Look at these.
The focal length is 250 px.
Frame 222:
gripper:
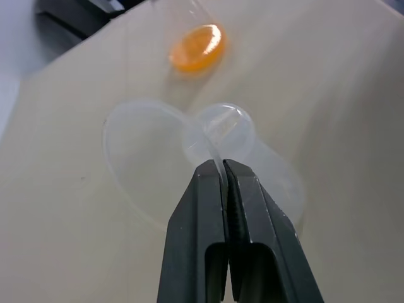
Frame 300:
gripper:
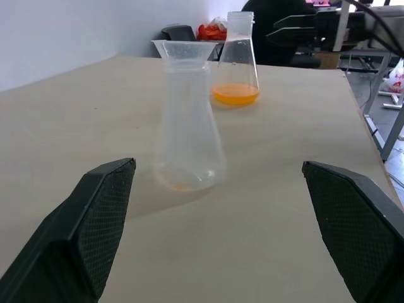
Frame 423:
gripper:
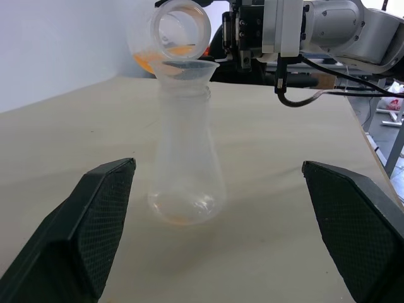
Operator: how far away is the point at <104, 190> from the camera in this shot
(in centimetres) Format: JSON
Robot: {"value_cm": 7.1}
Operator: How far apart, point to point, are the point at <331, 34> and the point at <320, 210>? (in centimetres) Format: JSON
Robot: {"value_cm": 23.0}
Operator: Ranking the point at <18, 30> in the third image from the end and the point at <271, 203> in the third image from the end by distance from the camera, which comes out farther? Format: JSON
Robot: {"value": "point at <18, 30> in the third image from the end"}
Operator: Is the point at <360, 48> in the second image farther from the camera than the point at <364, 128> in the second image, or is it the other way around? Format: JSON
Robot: {"value": "point at <364, 128> in the second image"}
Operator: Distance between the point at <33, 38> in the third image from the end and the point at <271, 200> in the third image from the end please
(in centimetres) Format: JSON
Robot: {"value_cm": 108.1}
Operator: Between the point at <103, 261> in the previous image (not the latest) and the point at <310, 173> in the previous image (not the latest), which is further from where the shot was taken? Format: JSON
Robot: {"value": "point at <310, 173> in the previous image (not the latest)"}
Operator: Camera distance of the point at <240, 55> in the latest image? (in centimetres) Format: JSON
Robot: {"value_cm": 23.7}
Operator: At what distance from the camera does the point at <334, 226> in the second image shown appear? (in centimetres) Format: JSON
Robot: {"value_cm": 7.9}
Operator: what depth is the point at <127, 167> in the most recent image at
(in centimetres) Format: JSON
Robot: {"value_cm": 9.2}
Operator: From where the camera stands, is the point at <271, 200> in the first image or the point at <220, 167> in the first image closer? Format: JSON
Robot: {"value": "point at <271, 200> in the first image"}
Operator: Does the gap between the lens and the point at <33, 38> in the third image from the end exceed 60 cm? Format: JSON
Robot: {"value": true}
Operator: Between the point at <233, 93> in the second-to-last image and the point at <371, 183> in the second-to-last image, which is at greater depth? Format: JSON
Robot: {"value": "point at <233, 93> in the second-to-last image"}
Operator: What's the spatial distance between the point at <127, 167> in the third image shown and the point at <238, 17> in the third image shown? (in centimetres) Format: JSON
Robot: {"value_cm": 18.8}
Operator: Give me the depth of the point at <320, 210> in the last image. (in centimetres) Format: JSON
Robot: {"value_cm": 8.8}
